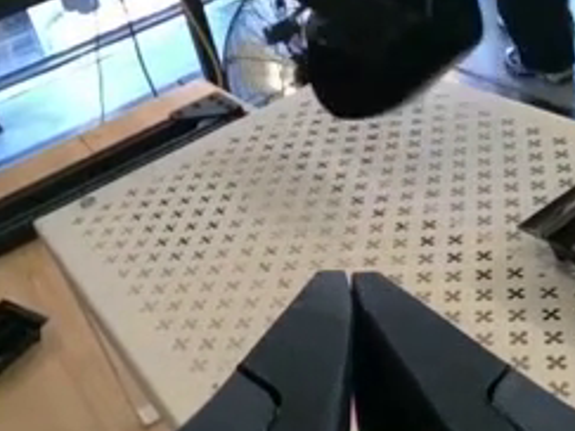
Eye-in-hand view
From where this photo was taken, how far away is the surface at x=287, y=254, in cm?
33.2 centimeters
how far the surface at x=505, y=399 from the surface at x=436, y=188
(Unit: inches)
11.1 inches
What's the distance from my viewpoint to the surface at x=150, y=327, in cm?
31.2 centimeters
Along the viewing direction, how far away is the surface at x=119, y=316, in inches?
12.7 inches
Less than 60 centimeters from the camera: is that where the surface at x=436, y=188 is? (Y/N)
Y
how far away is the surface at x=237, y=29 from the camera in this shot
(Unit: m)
2.345 meters
